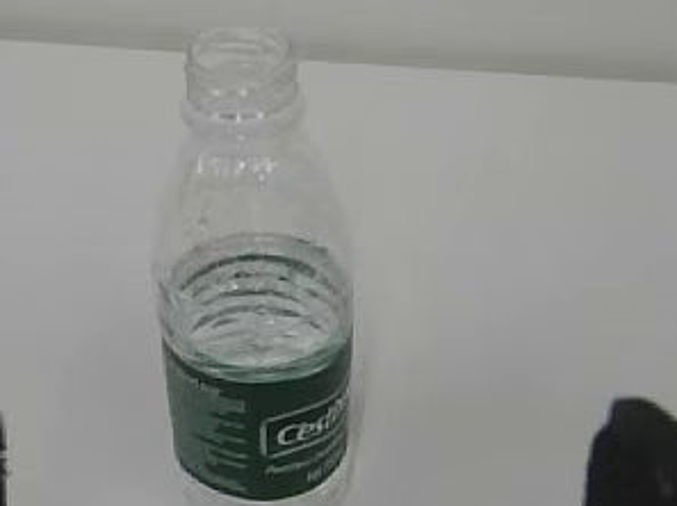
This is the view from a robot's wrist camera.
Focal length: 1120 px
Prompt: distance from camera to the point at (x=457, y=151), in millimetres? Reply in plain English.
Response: In camera coordinates, the point at (x=457, y=151) has a depth of 548 mm.

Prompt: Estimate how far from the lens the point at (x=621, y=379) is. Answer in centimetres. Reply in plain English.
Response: Along the camera's viewing axis, the point at (x=621, y=379) is 43.2 cm out.

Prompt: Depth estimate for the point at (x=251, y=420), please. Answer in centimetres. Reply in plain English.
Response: The camera is separated from the point at (x=251, y=420) by 33.4 cm.

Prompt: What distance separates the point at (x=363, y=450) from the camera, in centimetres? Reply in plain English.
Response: Relative to the camera, the point at (x=363, y=450) sits at a depth of 40.7 cm.

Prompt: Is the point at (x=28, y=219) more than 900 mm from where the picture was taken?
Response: no

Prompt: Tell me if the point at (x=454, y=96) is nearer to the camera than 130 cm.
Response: yes

